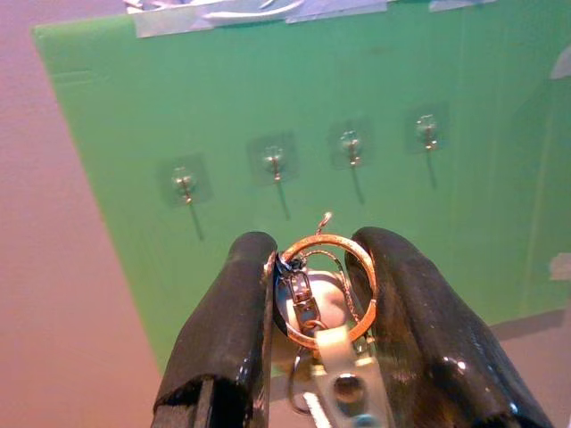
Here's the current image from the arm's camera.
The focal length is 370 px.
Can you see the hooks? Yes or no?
Yes.
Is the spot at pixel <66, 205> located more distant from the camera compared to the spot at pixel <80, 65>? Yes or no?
Yes.
